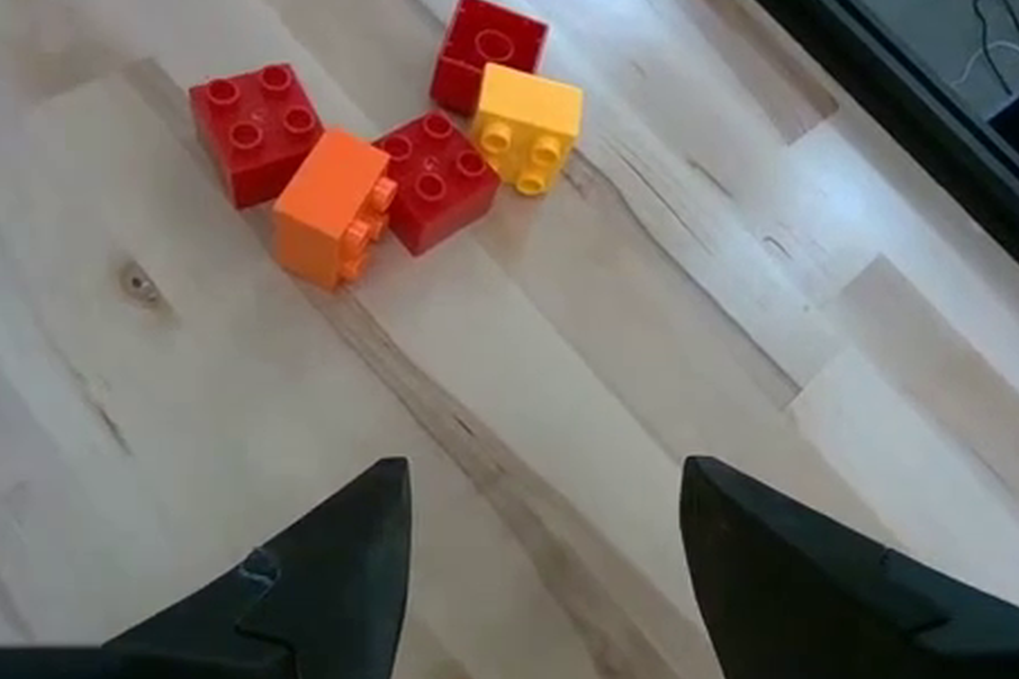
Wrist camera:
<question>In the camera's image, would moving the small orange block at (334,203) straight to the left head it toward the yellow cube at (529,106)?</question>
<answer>no</answer>
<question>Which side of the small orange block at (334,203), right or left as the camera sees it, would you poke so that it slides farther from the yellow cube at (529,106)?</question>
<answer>right</answer>
